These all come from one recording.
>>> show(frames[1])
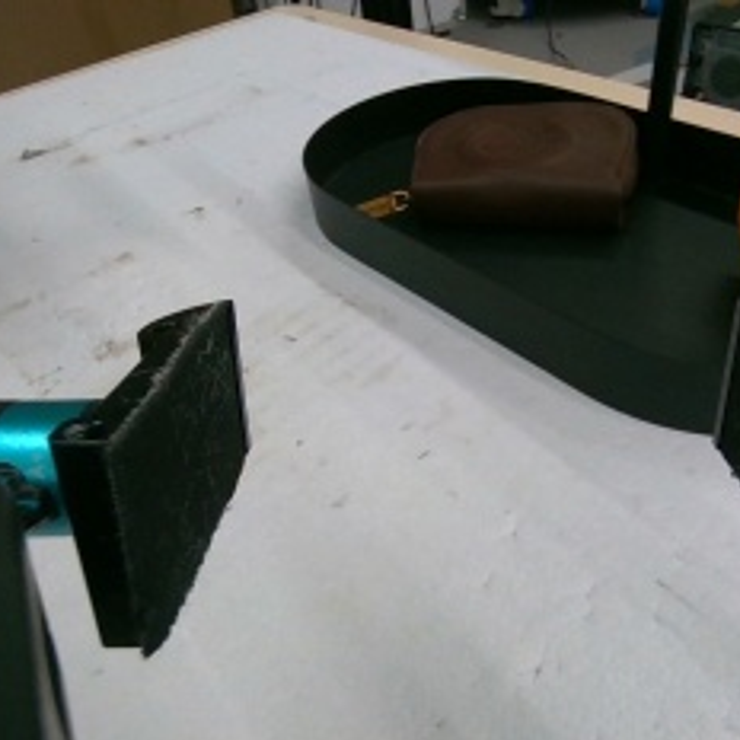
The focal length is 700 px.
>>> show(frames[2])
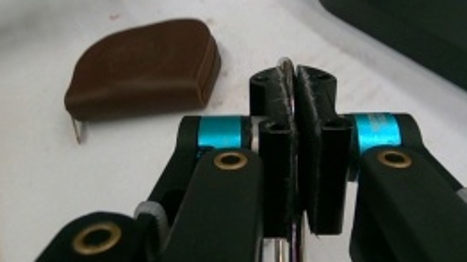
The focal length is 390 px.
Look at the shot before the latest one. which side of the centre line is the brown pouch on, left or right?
right
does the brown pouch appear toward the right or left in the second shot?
left
